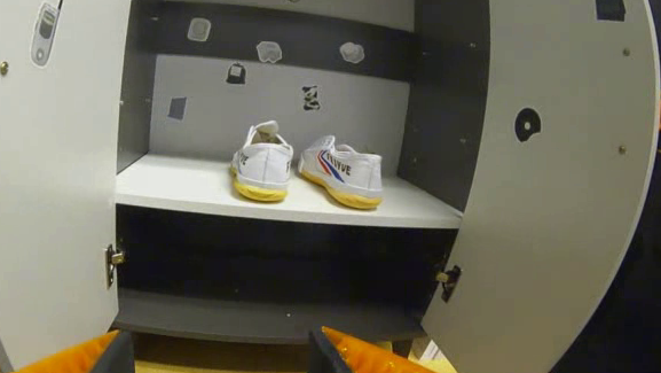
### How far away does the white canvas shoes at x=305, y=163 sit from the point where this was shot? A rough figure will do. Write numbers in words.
fifty-nine centimetres

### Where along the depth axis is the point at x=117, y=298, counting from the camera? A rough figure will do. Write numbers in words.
forty-three centimetres

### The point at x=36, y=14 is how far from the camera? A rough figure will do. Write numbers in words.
fifteen centimetres

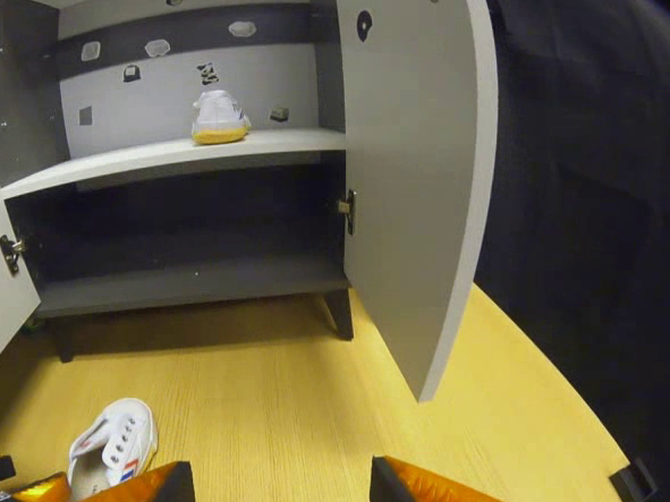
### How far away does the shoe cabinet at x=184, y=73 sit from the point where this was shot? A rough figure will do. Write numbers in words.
fifty-six centimetres

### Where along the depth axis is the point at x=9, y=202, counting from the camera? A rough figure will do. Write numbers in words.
thirty-five centimetres

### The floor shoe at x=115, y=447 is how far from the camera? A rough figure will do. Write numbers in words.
twenty-five centimetres

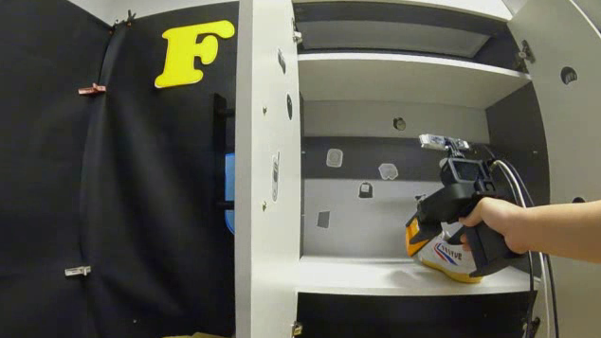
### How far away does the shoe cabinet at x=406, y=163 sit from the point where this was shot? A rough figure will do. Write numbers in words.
seventy-three centimetres

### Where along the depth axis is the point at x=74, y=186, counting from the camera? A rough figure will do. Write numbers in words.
eighty centimetres

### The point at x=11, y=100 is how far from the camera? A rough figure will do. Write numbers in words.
fifty-six centimetres

